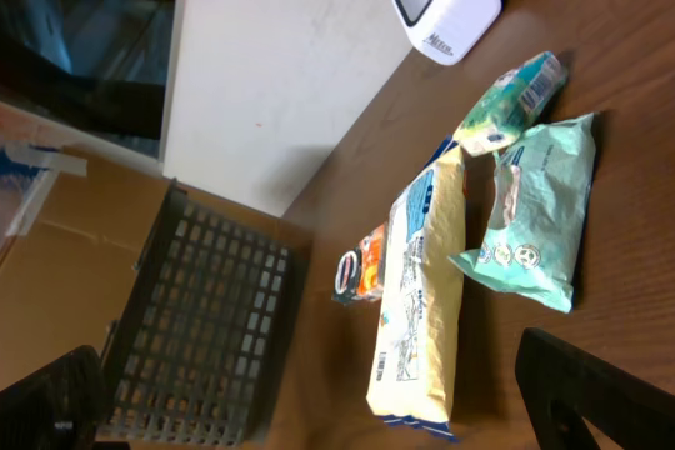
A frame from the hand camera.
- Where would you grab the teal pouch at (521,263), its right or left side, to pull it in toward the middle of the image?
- left
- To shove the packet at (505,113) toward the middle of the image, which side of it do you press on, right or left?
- right
